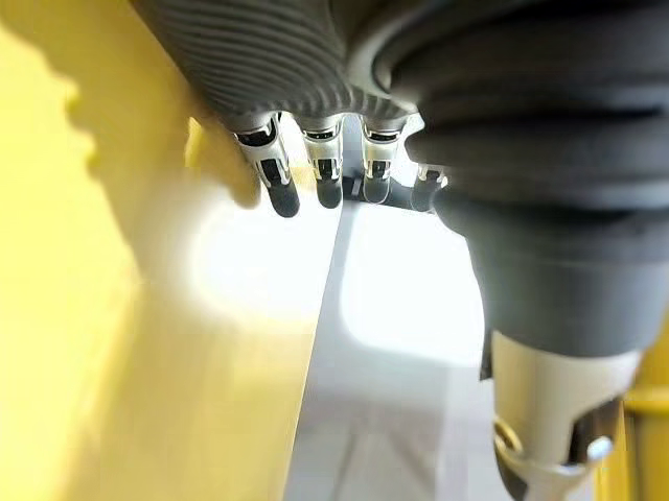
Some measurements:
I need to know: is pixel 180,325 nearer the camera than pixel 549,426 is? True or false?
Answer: False.
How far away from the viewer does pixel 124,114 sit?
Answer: Roughly 0.072 m.
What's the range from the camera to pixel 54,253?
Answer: Roughly 0.061 m.
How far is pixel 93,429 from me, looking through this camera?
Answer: Roughly 0.073 m.
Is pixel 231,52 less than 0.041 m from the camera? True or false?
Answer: False.
